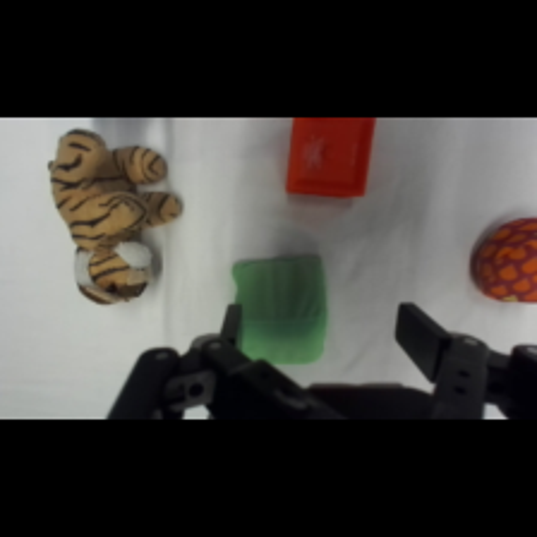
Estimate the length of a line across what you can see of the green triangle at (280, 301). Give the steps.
Actual span ~ 9.1 cm
Endpoints: (277, 258), (285, 363)
Span in the image = sqrt((285 - 277)**2 + (363 - 258)**2) = 105 px
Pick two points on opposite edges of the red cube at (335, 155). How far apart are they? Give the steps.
Actual span ~ 5.3 cm
Endpoints: (291, 151), (367, 159)
Span in the image = sqrt((367 - 291)**2 + (159 - 151)**2) = 76 px
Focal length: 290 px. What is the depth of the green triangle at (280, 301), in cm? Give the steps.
Depth = focal length * actual span / span in the image = 290 * 9.1 / 105 = 25.1 cm
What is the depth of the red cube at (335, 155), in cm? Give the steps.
Depth = focal length * actual span / span in the image = 290 * 5.3 / 76 = 20.2 cm
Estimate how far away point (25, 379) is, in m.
0.319
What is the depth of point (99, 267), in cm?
23.0
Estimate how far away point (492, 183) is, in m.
0.247
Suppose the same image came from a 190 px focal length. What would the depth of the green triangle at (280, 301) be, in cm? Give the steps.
Depth = focal length * actual span / span in the image = 190 * 9.1 / 105 = 16.5 cm
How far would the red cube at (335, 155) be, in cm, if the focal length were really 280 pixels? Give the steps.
Depth = focal length * actual span / span in the image = 280 * 5.3 / 76 = 19.5 cm
